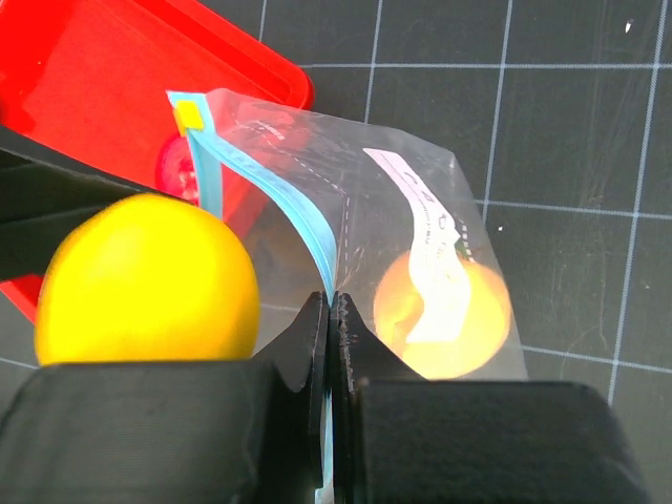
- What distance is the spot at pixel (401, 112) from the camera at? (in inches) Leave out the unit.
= 13.4
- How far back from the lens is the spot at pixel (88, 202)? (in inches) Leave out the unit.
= 5.7
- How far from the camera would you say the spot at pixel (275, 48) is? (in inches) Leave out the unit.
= 14.6
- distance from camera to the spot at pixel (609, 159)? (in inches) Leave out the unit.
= 11.8
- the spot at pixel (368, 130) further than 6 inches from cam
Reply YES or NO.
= YES
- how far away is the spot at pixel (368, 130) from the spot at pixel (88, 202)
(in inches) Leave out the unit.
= 9.5
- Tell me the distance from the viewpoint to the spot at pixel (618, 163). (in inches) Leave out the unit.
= 11.7
